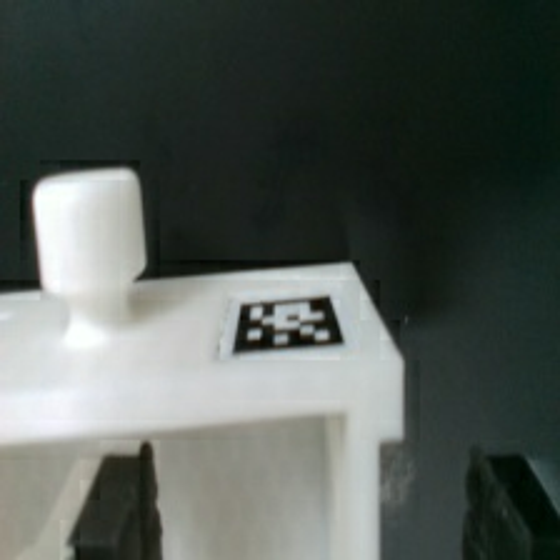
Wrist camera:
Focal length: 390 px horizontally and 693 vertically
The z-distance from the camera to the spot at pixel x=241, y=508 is 11.3 centimeters.
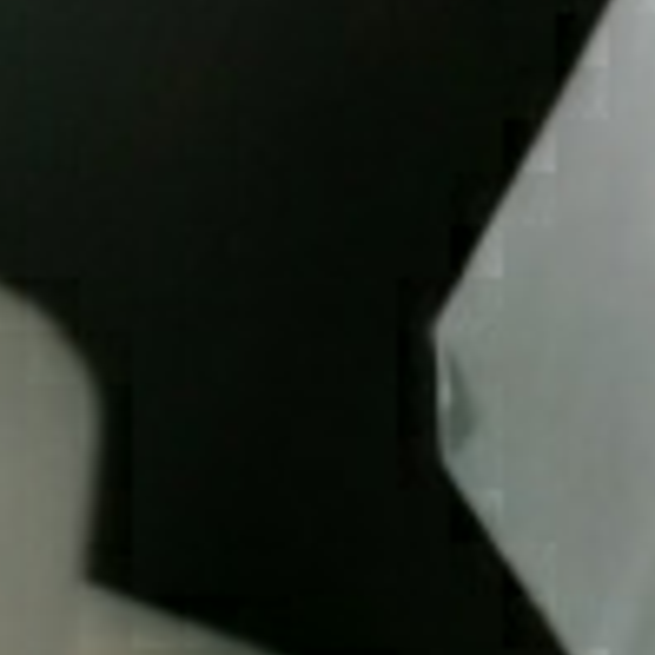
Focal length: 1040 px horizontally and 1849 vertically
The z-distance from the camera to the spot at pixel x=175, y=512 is 8.8 centimeters.
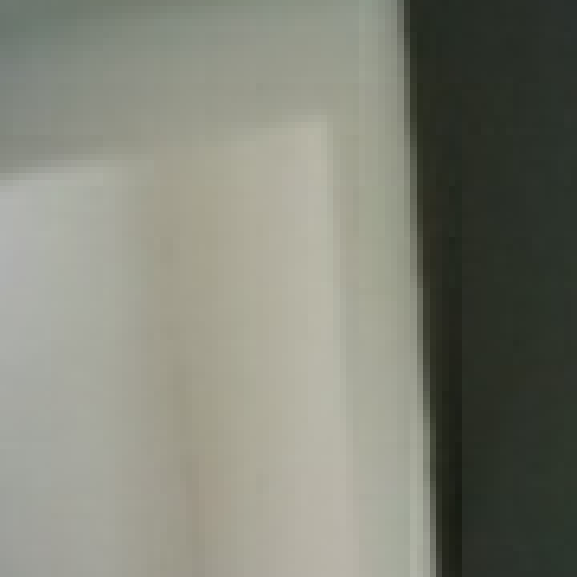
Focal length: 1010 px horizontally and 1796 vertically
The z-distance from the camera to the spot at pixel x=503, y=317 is 18.1 centimeters.
